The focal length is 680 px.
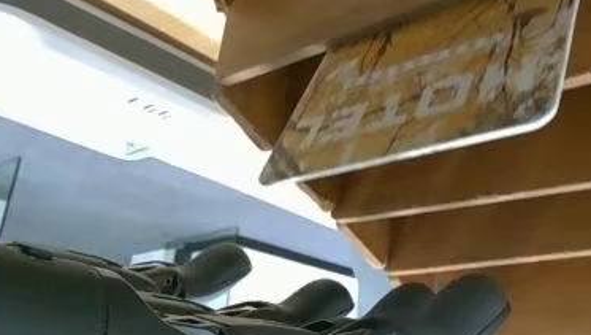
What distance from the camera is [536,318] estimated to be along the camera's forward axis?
210mm

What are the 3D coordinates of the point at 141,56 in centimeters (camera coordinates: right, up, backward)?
(-6.5, 4.7, -28.9)

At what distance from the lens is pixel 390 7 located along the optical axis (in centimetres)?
12.1

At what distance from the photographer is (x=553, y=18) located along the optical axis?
0.094 m

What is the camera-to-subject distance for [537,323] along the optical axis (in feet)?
0.686

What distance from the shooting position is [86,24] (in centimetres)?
27.2

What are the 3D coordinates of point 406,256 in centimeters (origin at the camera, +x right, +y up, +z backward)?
(3.1, -2.4, -19.1)

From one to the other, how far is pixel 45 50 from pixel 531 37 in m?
0.216

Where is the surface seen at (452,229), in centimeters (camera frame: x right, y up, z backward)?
(4.3, -1.7, -18.5)

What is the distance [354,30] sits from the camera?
0.126m

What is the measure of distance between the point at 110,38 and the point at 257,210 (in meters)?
3.000

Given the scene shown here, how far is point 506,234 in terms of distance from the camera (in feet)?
0.567

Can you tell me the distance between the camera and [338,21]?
13.1 centimetres

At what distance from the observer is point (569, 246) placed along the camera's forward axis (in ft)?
0.527
